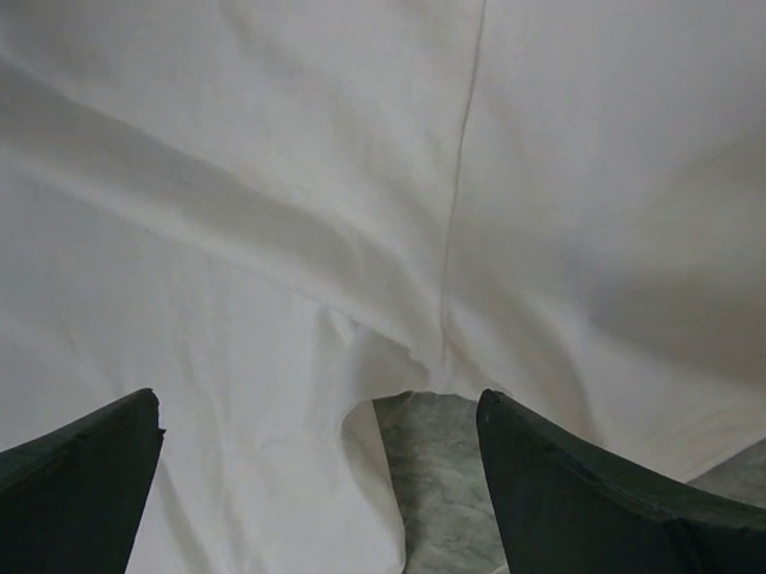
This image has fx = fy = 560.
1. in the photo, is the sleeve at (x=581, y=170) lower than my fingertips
Nope.
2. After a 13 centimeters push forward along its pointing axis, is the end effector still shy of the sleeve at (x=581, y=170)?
Nope.
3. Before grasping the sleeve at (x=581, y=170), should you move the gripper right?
Yep.
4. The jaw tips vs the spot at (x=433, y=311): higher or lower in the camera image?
Lower.
